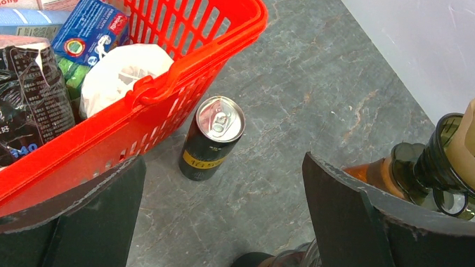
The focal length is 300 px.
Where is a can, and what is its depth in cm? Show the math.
Location: (217, 126)
Opposite edges: (190, 126), (229, 152)
Size in pixels = sqrt((229 - 190)**2 + (152 - 126)**2) = 47 px
Physical size ~ 5.2 cm
Depth = focal length * physical size / size in pixels = 300 * 5.2 / 47 = 33.2 cm
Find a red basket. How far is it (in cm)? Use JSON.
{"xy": [228, 37], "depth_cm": 24.8}
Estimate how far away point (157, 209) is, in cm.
40.4
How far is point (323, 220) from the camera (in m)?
0.119
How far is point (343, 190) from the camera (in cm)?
9.9
